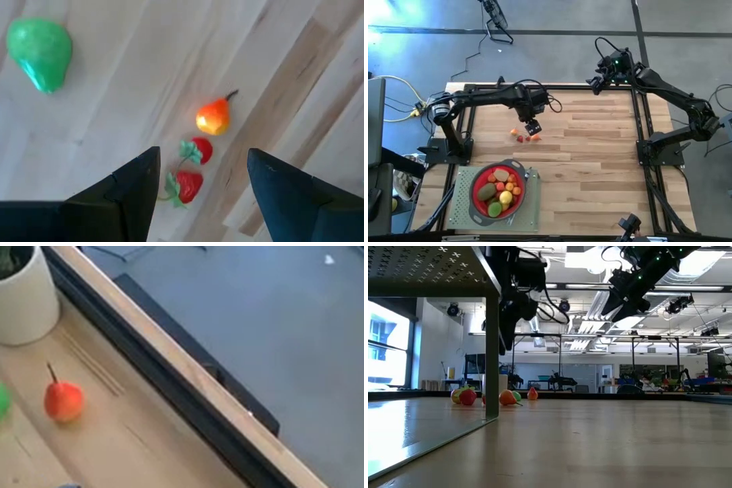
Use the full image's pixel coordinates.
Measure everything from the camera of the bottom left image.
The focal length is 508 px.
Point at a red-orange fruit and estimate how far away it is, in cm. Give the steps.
Position in the image: (64, 399)
Edge pixels: (46, 392), (83, 396)
Span in the image = √((83 − 46)² + (396 − 392)²) = 37 px
Actual span ≈ 2.9 cm
Distance = focal length × actual span ÷ span in the image = 508 × 2.9 ÷ 37 = 39.8 cm
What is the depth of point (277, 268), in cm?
172.4
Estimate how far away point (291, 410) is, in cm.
142.8
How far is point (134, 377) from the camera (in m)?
0.43
